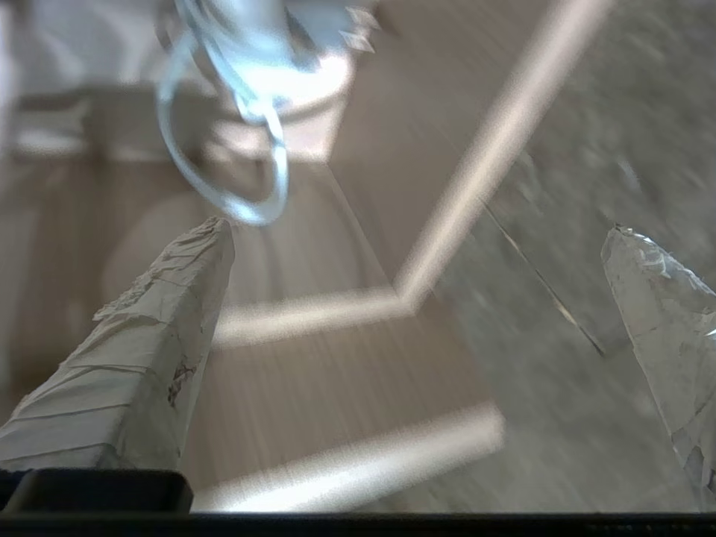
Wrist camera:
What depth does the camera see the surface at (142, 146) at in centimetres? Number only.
26.5
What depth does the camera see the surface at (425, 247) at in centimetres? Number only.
23.7
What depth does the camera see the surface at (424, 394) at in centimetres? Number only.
24.8
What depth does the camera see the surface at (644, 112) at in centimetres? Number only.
24.9
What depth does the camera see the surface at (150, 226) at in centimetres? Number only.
24.8
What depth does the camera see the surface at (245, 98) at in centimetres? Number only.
23.3
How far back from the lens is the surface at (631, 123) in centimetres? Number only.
25.4
